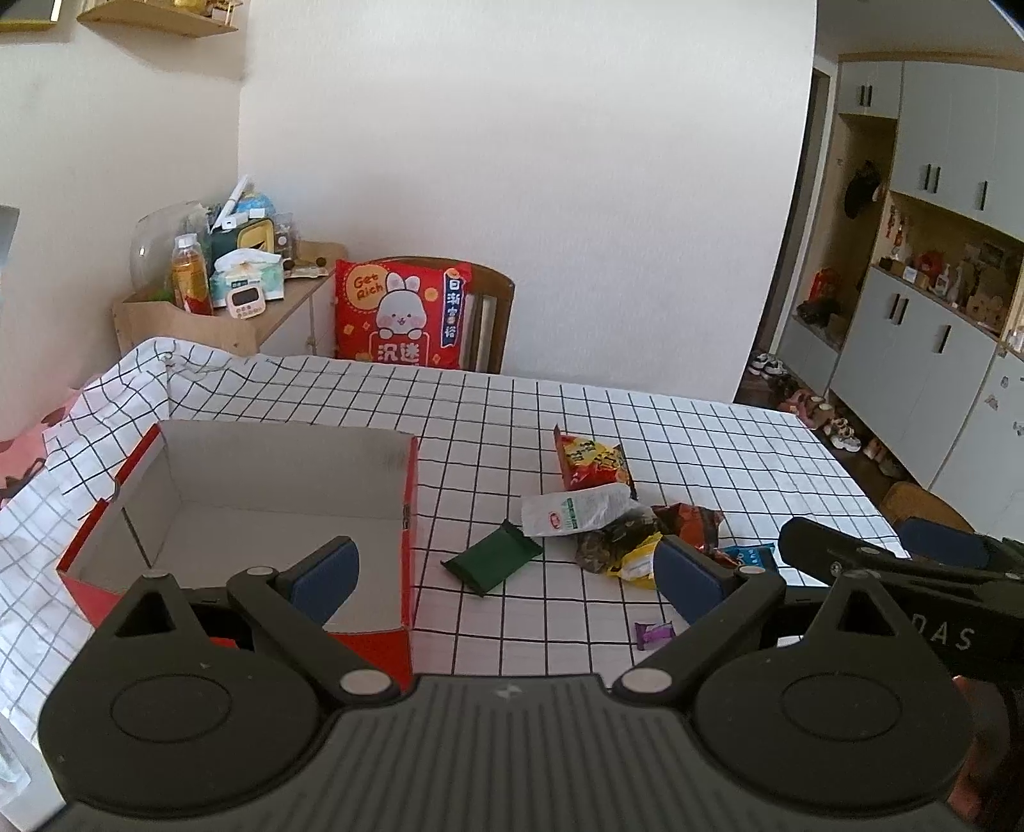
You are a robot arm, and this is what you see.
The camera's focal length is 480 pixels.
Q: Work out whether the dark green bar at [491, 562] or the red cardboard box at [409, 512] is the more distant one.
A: dark green bar
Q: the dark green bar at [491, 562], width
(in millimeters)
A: 46
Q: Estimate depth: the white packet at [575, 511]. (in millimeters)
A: 466
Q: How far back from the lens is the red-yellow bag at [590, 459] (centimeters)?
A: 51.7
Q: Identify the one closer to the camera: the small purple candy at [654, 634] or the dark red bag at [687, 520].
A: small purple candy
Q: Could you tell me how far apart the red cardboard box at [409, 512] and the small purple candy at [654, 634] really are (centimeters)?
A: 23.9
